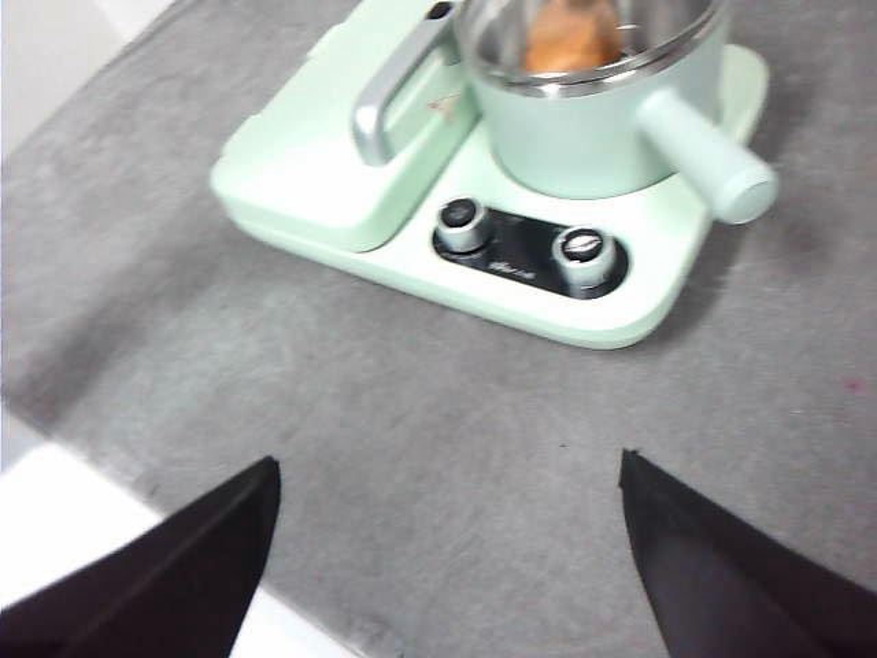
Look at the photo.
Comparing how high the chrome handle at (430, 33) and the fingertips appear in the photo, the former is higher.
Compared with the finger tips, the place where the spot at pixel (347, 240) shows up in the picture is higher.
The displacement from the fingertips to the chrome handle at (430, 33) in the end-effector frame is 1.3 cm to the left, 10.6 cm up and 36.1 cm forward.
